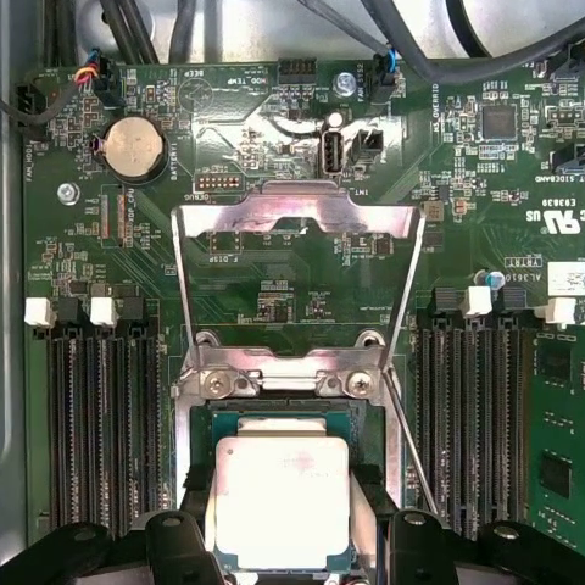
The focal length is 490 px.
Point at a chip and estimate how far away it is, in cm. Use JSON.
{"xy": [497, 118], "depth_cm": 16.1}
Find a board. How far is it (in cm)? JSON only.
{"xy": [295, 289], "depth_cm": 16.3}
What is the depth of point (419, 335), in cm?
16.1
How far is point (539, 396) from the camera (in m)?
0.149
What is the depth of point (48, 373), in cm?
16.3
